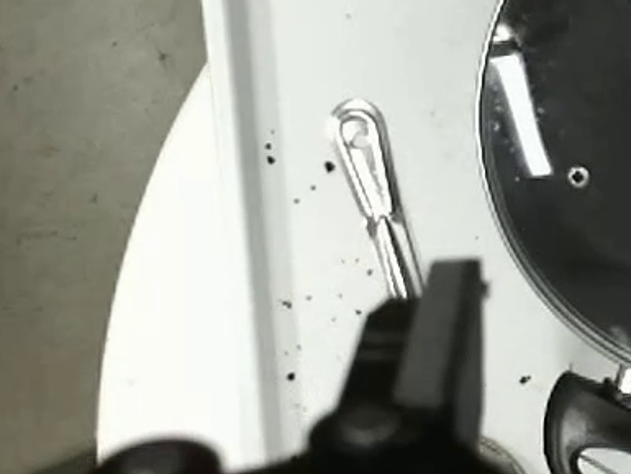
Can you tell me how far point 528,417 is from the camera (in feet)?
2.153

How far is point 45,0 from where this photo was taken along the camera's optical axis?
1522 millimetres

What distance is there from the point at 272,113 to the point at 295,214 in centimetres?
5.5

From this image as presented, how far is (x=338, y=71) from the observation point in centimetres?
64.1

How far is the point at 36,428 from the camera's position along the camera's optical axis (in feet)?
5.387

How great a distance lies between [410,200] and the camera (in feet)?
2.119

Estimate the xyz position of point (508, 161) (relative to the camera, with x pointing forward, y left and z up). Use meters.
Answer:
(0.528, -0.085, 0.033)

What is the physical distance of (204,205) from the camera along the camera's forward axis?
0.683m

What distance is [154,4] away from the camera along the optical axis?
4.884ft

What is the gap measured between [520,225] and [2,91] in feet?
3.756

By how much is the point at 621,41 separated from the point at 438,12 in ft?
0.444

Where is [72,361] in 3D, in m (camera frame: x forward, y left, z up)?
(1.612, 0.291, -0.153)

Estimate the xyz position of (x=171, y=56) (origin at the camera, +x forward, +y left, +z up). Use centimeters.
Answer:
(149.7, 16.6, 21.7)

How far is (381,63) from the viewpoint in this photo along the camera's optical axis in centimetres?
63.5

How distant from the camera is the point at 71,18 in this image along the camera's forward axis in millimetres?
1520
